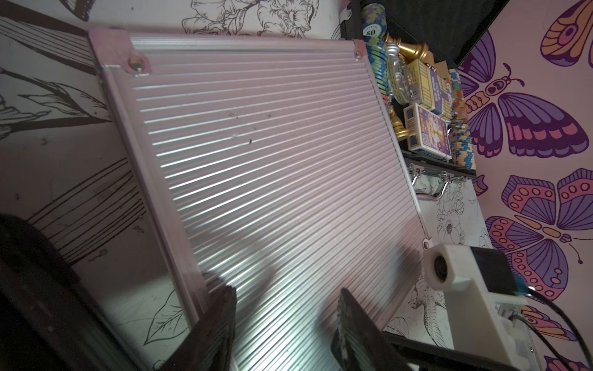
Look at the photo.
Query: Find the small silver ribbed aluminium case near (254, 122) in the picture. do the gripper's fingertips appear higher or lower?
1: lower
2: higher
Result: 1: lower
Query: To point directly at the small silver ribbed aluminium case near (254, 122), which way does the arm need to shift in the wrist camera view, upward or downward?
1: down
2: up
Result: 2: up
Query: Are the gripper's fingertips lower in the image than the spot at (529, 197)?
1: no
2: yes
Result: 2: yes
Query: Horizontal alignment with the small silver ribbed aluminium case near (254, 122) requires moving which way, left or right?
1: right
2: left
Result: 2: left
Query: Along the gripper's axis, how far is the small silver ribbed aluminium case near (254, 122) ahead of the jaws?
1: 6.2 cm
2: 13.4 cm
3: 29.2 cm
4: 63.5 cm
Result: 1: 6.2 cm
